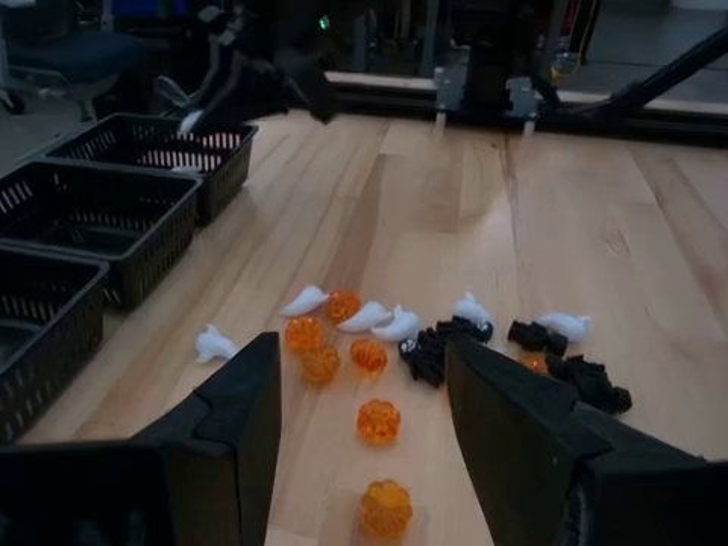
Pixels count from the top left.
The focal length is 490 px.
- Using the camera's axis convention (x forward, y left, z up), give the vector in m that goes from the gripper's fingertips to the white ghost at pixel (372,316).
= 0.203, -0.008, -0.006
